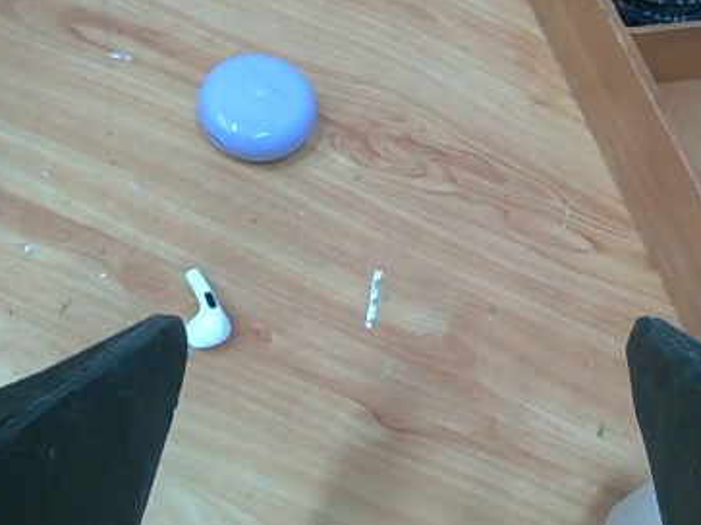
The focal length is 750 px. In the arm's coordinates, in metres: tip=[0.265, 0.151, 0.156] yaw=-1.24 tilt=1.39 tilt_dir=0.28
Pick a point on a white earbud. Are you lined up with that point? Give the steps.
White earbud: pixel (207, 329)
Where the gripper would land if lowered straight down: (318, 483)
Error right in the picture ~ -0.045 m
Error up in the picture ~ 0.049 m
Picture right, in the arm's axes = (cos(yaw), sin(yaw)) = (cos(-1.24), sin(-1.24)) = (0.325, -0.946)
Picture up, in the arm's axes = (-sin(yaw), cos(yaw)) = (0.946, 0.325)
Move = error right * picture right + error up * picture up = -0.045 * (0.325, -0.946) + 0.049 * (0.946, 0.325) = (0.032, 0.058) m
New position = tip + move = (0.265, 0.151) + (0.032, 0.058) = (0.297, 0.209) m
Distance to move = sqrt(0.032**2 + 0.058**2) = 0.066 m
Lined up (within 0.02 m)? 0.066 >= 0.02, so no
